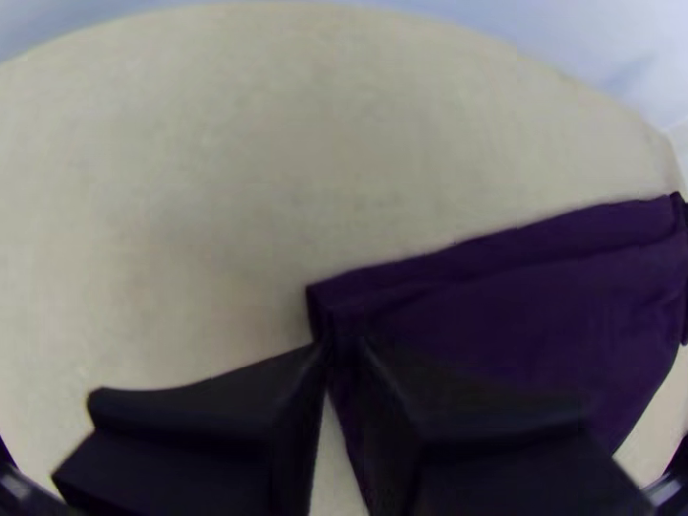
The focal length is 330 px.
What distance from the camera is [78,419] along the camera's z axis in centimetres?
9.6

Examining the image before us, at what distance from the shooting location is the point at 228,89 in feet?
0.47

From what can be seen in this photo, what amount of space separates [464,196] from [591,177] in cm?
17.2

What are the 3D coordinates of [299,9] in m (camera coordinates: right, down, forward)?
(-0.028, -0.159, 0.165)

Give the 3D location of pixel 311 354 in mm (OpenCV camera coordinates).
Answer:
(-9, 26, 85)

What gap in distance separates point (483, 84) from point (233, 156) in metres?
0.18

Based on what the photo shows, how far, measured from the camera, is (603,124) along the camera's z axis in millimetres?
272

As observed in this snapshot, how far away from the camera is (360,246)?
0.15 metres

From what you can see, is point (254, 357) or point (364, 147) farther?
point (364, 147)

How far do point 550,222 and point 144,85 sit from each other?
261mm

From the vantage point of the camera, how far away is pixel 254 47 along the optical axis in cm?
15.1

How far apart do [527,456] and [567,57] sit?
0.54 metres

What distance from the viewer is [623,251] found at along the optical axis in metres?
0.21

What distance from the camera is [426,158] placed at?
0.559 feet

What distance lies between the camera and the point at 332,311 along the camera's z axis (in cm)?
14.0

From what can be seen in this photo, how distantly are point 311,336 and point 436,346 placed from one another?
0.201ft

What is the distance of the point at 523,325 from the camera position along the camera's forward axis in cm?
16.7

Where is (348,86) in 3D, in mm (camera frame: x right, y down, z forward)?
(3, -94, 163)

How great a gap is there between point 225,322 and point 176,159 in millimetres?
76

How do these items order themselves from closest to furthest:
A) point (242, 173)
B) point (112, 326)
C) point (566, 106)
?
point (112, 326) < point (242, 173) < point (566, 106)

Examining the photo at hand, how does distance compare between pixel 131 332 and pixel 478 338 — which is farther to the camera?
pixel 478 338

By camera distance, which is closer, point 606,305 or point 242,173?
point 242,173

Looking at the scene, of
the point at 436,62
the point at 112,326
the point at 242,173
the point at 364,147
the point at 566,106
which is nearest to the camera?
the point at 112,326
